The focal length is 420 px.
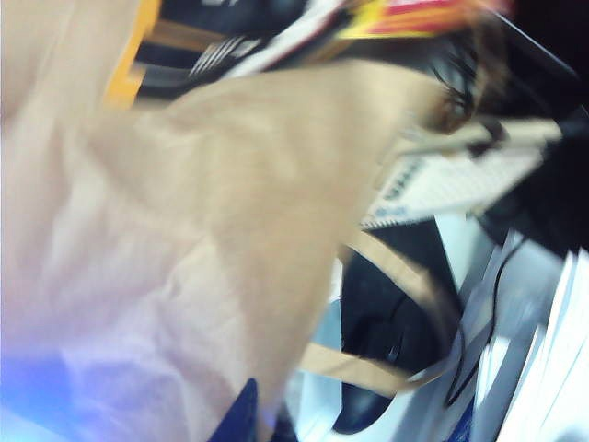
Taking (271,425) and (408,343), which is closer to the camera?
(271,425)

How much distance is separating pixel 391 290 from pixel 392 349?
6.4 cm

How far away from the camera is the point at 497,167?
0.407 m

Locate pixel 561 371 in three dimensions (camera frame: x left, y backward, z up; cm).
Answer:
(-23.5, -37.6, -13.6)

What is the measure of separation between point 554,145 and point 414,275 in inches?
7.58

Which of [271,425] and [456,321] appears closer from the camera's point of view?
[271,425]

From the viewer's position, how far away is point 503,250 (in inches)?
20.31

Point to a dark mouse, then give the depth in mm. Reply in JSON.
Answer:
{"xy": [377, 341], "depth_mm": 440}

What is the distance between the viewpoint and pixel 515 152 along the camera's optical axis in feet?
1.278

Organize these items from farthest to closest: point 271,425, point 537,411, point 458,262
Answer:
point 458,262, point 537,411, point 271,425

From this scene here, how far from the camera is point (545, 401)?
1.212 ft

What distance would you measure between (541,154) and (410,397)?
0.942ft

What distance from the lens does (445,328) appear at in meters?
0.485

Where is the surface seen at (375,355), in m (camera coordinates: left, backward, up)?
(-0.078, -0.431, -0.140)

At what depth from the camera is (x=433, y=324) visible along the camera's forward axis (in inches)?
18.94

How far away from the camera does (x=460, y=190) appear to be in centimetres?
43.5

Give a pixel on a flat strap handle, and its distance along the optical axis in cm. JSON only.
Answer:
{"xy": [368, 368], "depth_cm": 42.2}

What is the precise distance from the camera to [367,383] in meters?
0.416

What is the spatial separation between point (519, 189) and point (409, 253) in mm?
164
